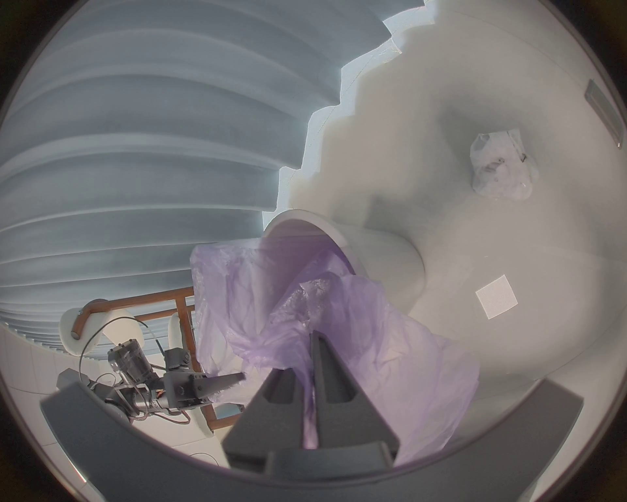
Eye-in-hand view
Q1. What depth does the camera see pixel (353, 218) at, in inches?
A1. 16.0 in

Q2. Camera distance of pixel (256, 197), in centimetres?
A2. 54.5 cm

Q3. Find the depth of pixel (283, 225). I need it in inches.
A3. 8.3 in

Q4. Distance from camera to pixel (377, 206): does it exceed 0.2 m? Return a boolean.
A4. true

